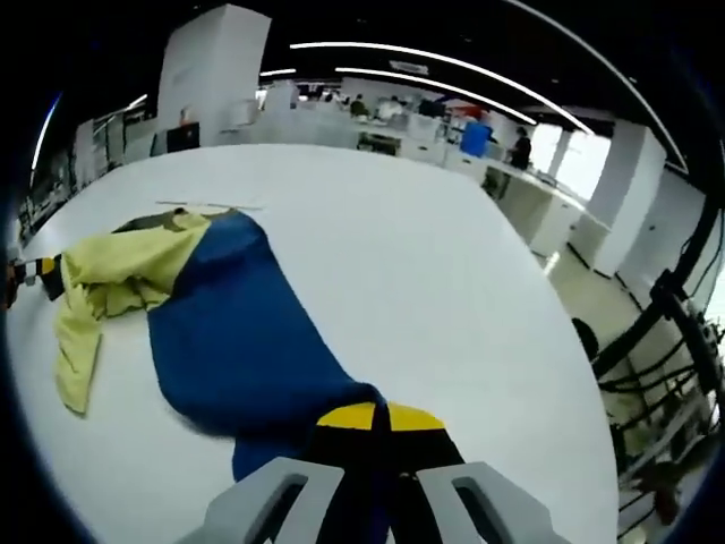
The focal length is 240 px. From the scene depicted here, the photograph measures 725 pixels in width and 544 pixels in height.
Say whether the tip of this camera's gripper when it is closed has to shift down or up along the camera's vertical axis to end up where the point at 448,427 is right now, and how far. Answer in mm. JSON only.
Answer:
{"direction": "down", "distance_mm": 33}

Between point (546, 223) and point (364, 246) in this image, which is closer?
point (364, 246)

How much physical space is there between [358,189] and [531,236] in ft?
8.166

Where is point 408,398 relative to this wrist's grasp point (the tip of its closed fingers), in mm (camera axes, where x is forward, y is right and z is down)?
(19, 10, 15)

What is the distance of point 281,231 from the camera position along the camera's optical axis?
10.74 inches

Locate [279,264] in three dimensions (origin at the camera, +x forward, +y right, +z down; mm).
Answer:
(224, -96, -27)

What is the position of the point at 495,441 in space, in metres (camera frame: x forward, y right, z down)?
(0.126, 0.081, 0.102)

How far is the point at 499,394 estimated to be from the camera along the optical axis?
0.155 m

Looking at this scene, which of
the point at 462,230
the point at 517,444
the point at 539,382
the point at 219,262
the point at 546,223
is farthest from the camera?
the point at 546,223

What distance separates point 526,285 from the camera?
281 mm

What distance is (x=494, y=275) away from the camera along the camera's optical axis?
28.2 centimetres

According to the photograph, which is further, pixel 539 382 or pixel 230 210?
pixel 230 210

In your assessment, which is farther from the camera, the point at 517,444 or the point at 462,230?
the point at 462,230

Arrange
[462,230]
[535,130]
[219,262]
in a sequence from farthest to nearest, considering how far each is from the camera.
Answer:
[535,130], [462,230], [219,262]

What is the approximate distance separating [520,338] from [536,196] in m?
2.739

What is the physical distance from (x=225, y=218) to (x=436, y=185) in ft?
1.629

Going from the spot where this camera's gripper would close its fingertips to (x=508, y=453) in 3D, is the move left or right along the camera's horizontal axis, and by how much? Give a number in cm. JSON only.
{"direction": "right", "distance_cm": 7.9}

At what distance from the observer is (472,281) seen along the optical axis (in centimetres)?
26.1

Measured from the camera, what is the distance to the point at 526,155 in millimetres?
3134

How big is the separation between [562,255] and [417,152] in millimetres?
2392

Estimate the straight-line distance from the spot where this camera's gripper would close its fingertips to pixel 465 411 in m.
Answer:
0.059

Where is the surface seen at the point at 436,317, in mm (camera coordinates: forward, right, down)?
(208, 54, 23)

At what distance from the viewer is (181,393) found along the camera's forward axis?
100 millimetres

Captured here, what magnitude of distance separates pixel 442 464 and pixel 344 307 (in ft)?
0.500

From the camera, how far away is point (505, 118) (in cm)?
414.9

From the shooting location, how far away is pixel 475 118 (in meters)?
4.396

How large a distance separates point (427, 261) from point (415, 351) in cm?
13.1
